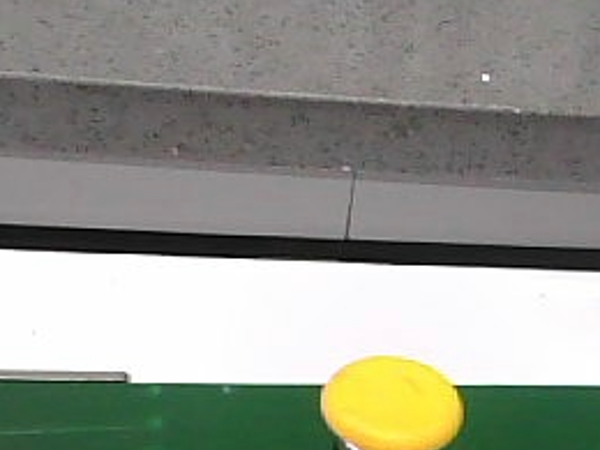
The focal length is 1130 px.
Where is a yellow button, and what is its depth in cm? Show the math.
Position in the image: (393, 407)
Opposite edges: (321, 408), (462, 408)
Apparent size = 462 - 321 = 141 px
Real size ~ 3.7 cm
Distance = focal length * real size / apparent size = 1130 * 3.7 / 141 = 29.7 cm
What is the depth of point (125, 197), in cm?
57.3
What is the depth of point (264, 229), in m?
0.594
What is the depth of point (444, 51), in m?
0.587
